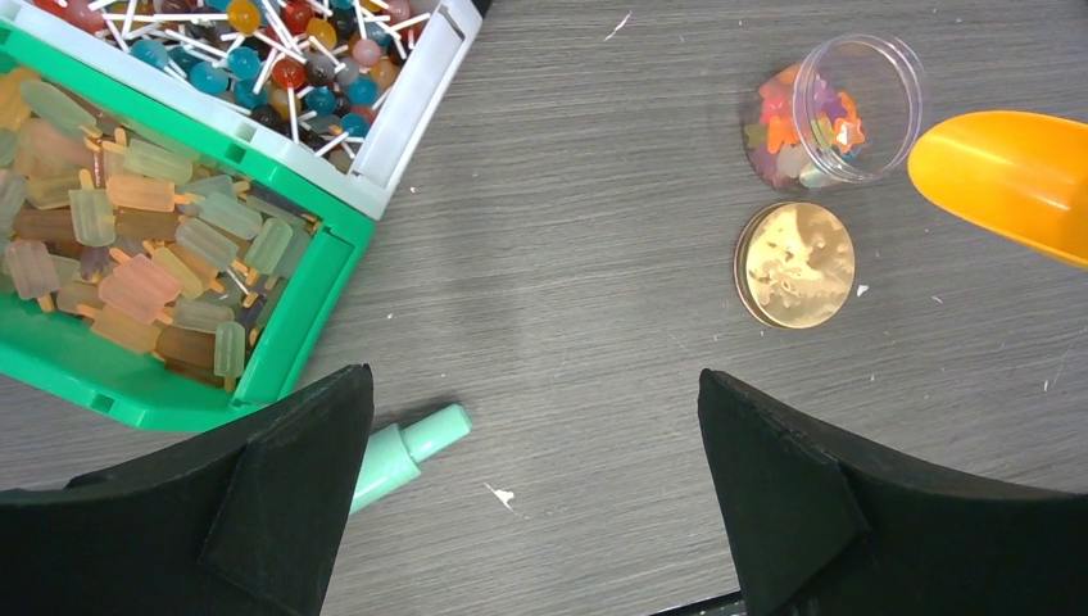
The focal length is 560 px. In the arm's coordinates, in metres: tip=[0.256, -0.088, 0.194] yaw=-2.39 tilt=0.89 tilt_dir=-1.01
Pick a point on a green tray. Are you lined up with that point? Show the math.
Green tray: at (58, 358)
Spot straight below the gripper: (469, 341)
Gap right in the image ≈ -0.171 m
Gap up in the image ≈ -0.002 m
Image right, in the arm's axes = (cos(yaw), sin(yaw)) = (cos(-2.39), sin(-2.39)) = (-0.731, -0.683)
Image up, in the arm's axes = (-sin(yaw), cos(yaw)) = (0.683, -0.731)
Move = gap right × image right + gap up × image up = -0.171 × (-0.731, -0.683) + (-0.002) × (0.683, -0.731) = (0.124, 0.118) m
Target = tip + move = (0.256, -0.088) + (0.124, 0.118) = (0.380, 0.030) m
Distance to move = √(0.124² + 0.118²) = 0.171 m
Lined up (within 0.02 m)? 0.171 ≥ 0.02, so no
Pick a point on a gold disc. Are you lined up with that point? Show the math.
Gold disc: at (794, 247)
Spot straight below the gripper: (469, 341)
Gap right in the image ≈ 0.207 m
Gap up in the image ≈ 0.059 m
Image right, in the arm's axes = (cos(yaw), sin(yaw)) = (cos(-2.39), sin(-2.39)) = (-0.731, -0.683)
Image up, in the arm's axes = (-sin(yaw), cos(yaw)) = (0.683, -0.731)
Move = gap right × image right + gap up × image up = 0.207 × (-0.731, -0.683) + 0.059 × (0.683, -0.731) = (-0.111, -0.185) m
Target = tip + move = (0.256, -0.088) + (-0.111, -0.185) = (0.145, -0.273) m
Distance to move = √((-0.111)² + (-0.185)²) = 0.216 m
Lined up (within 0.02 m)? 0.216 ≥ 0.02, so no
